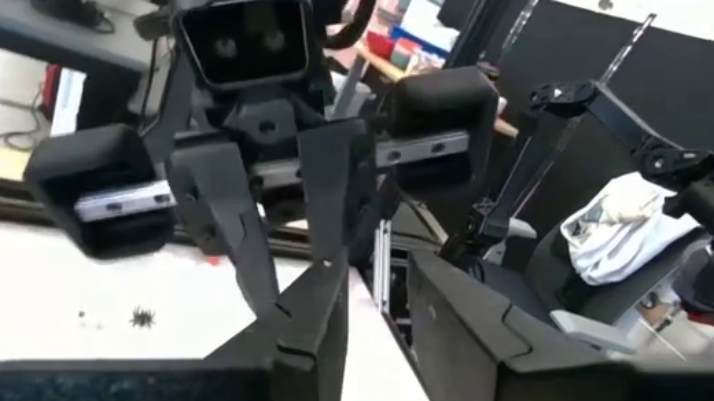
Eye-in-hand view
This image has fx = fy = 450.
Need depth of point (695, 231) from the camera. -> 127.0 cm.
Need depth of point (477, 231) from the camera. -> 85.0 cm.
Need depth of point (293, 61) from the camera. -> 17.3 cm.
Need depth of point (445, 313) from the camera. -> 7.7 cm.
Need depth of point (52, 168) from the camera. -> 16.0 cm.
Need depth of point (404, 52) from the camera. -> 277.3 cm.
